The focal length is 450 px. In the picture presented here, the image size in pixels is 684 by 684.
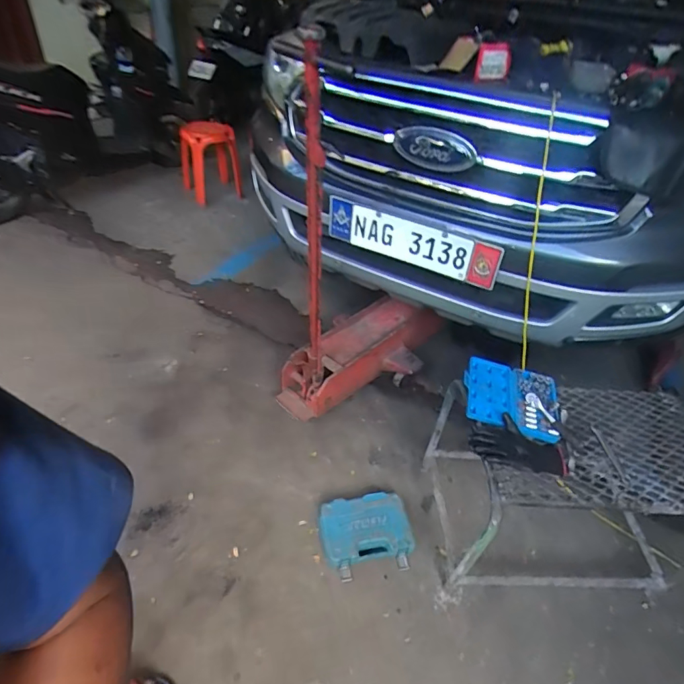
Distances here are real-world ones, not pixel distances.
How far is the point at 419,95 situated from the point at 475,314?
619mm

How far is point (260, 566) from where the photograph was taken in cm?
126.6

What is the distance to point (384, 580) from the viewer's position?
1283 mm

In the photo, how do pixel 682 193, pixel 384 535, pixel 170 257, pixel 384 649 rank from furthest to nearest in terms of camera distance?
pixel 170 257 → pixel 384 535 → pixel 384 649 → pixel 682 193

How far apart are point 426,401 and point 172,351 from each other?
41.07 inches

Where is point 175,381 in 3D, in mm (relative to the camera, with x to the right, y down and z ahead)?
(-635, 153, 1725)

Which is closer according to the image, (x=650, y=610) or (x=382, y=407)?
(x=650, y=610)

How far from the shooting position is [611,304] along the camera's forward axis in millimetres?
1207

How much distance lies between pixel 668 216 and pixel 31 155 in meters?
2.479

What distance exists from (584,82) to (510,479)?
1000 millimetres

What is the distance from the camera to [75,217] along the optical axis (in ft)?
7.823

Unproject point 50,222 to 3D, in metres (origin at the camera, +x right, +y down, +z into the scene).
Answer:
(-1.460, -0.598, 2.264)

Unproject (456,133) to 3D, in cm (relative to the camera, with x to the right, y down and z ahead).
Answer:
(31.3, -57.0, 123.4)

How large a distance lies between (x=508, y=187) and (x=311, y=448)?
3.437ft

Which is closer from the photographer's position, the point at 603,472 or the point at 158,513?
the point at 603,472

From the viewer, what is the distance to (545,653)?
1.183 meters

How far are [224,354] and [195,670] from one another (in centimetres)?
103.4

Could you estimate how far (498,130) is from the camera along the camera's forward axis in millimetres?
1178

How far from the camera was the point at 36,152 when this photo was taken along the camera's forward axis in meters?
2.070

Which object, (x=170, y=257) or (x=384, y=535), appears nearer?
(x=384, y=535)

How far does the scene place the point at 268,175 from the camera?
1633 mm

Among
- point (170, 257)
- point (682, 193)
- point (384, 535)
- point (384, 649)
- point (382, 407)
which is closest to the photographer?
point (682, 193)

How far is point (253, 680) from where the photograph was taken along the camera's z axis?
111.5cm
